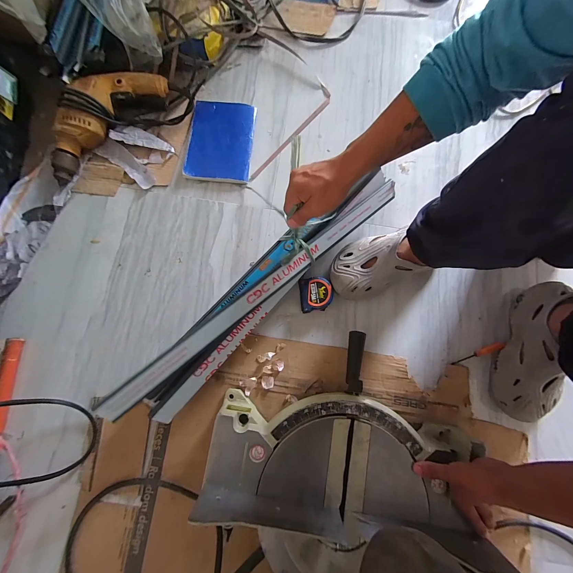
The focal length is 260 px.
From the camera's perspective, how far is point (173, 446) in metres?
0.51

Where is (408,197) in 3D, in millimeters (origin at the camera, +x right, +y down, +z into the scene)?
(284, -207, 610)

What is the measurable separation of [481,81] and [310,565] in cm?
65.7

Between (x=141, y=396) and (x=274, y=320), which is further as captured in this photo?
(x=274, y=320)

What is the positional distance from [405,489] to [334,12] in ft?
3.61

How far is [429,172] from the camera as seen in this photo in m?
0.63

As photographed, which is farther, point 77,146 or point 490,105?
point 77,146

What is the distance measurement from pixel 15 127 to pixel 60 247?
0.28 m

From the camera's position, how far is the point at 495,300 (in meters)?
0.57

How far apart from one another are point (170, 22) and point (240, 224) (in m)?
0.45

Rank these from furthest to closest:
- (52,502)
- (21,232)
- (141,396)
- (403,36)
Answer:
(403,36) → (21,232) → (52,502) → (141,396)

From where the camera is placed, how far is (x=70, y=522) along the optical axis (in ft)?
1.61

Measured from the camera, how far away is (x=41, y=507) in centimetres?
49.0

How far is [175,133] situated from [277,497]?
77.5 centimetres

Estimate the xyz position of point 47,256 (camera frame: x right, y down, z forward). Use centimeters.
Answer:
(-52.0, -6.5, 57.0)

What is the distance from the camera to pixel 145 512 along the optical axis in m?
0.49

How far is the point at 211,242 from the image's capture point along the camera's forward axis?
22.84 inches

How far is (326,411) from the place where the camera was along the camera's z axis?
44.7cm

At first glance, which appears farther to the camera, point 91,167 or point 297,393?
point 91,167

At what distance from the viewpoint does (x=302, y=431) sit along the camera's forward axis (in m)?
0.44

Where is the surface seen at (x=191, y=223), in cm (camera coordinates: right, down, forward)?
(-21.1, -14.1, 58.4)

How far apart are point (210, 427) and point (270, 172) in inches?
22.18

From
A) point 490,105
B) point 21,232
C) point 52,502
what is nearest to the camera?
point 490,105
